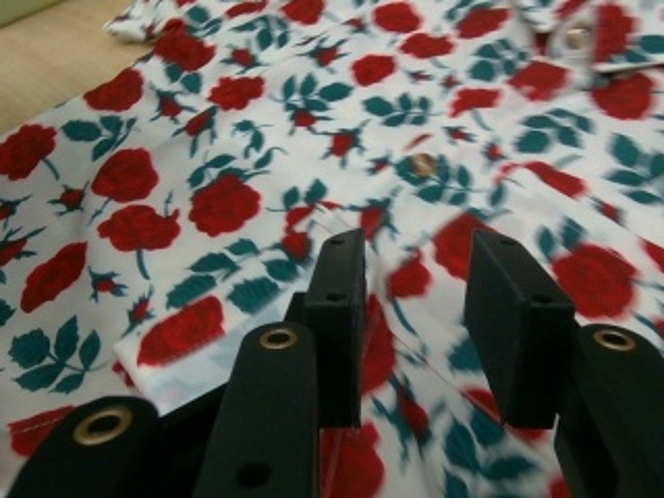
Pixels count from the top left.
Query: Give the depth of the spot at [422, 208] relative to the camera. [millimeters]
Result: That's 191 mm.
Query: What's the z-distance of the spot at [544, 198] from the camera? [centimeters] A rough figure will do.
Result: Around 18 cm.
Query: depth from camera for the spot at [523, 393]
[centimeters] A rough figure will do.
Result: Looks like 7 cm.
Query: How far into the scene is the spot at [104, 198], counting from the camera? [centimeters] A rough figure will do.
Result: 21 cm.
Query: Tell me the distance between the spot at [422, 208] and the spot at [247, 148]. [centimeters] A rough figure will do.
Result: It comes to 9 cm.
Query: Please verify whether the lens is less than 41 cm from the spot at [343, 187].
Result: yes
